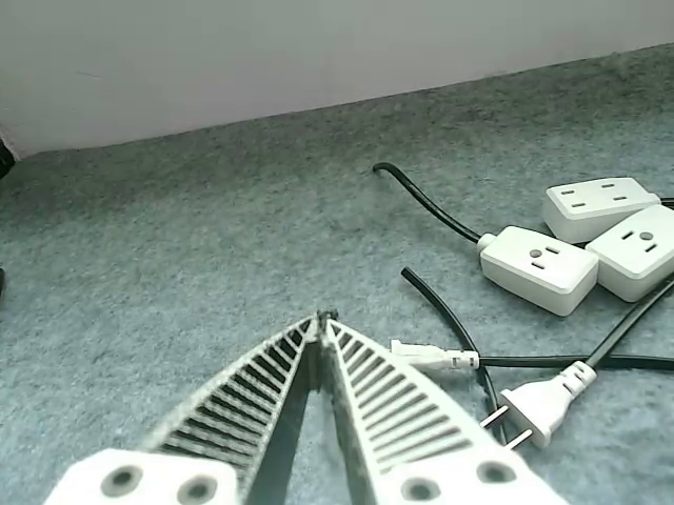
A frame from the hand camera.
Compute the norm of the vector from the pale wall at pixel 315,54 to the surface at 285,304. Report lengths in cm. Answer in a sentence.
Answer: Between the pale wall at pixel 315,54 and the surface at 285,304, the distance is 25.1 cm.
does the camera sit more than 89 cm from the pale wall at pixel 315,54
(Y/N)
Answer: N
Which object has the greater depth, the surface at 541,413 or the surface at 285,304? Answer in a sentence.
Answer: Seen from the camera, of the surface at 541,413 and the surface at 285,304 the further one is the surface at 285,304.
